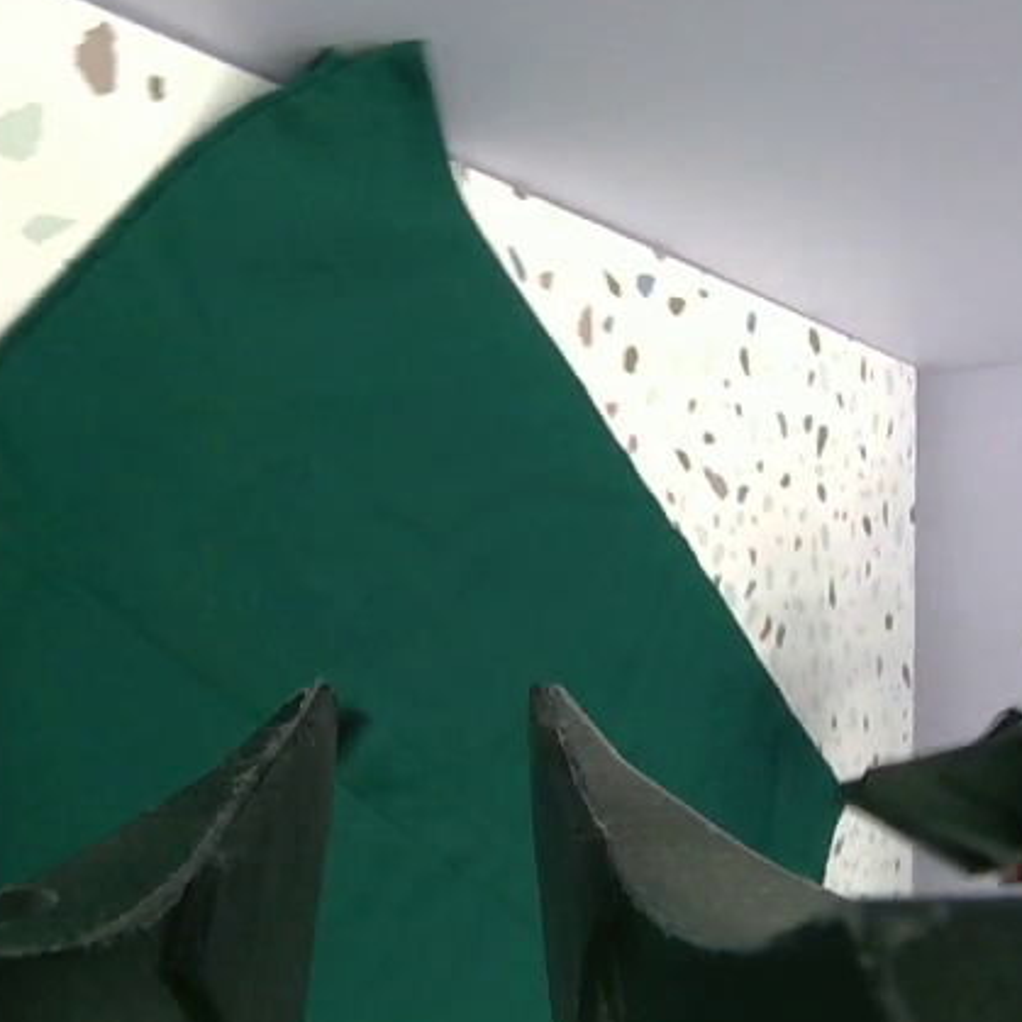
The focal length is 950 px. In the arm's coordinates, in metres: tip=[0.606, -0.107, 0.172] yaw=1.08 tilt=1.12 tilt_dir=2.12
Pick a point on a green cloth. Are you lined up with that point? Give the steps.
Green cloth: pixel (284, 447)
Spot straight below the gripper: (36, 647)
Offset right in the image: about 0.078 m
Offset up in the image: about 0.061 m
Image right, in the arm's axes = (cos(yaw), sin(yaw)) = (cos(1.08), sin(1.08)) = (0.471, 0.882)
Image up, in the arm's axes = (-sin(yaw), cos(yaw)) = (-0.882, 0.471)
Move = offset right * image right + offset up * image up = 0.078 * (0.471, 0.882) + 0.061 * (-0.882, 0.471) = (-0.017, 0.098) m
Goal = tip + move = (0.606, -0.107) + (-0.017, 0.098) = (0.589, -0.009) m
Length of the move = sqrt((-0.017)^2 + 0.098^2) = 0.099 m
Lined up (within 0.02 m)? 0.099 >= 0.02, so no
